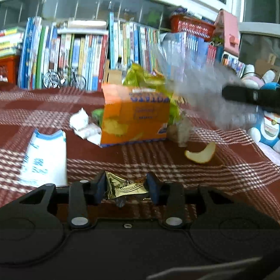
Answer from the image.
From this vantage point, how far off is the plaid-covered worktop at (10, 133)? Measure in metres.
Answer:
0.224 metres
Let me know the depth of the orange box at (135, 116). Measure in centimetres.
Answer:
24.9 centimetres
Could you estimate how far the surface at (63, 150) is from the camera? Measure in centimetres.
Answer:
22.0 centimetres
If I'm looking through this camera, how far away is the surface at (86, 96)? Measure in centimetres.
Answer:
47.7 centimetres
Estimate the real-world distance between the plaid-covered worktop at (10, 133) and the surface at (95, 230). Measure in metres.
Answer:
0.281 metres
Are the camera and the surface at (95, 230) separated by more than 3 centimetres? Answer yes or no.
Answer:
yes
